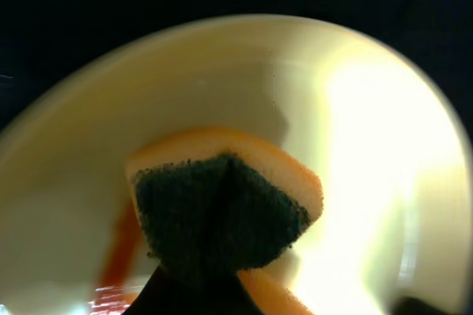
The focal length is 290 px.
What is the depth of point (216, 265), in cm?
7.5
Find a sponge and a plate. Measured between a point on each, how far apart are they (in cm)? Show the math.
Sponge: at (226, 196), depth ≈ 7.3 cm
Plate: at (287, 78), depth ≈ 9.4 cm
Offset in the image plane ≈ 4.3 cm
Depth offset = 9.4 − 7.3 = 2.1 cm
Distance = √(offset in the image plane² + depth offset²) = √(4.3² + 2.1²) = 4.8 cm
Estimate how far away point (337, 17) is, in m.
0.099
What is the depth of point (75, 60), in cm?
7.9
